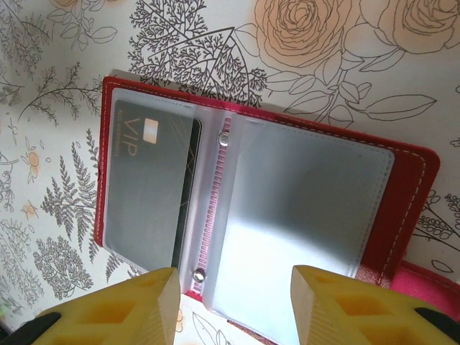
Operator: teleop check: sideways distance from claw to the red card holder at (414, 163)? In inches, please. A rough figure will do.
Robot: right by 2 inches
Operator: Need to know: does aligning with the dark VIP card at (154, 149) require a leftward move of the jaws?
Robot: yes
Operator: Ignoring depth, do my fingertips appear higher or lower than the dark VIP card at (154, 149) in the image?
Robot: lower
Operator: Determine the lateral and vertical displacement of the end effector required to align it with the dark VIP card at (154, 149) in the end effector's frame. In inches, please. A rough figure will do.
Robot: left by 2 inches; up by 1 inch
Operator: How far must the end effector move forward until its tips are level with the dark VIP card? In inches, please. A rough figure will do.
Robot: 2 inches
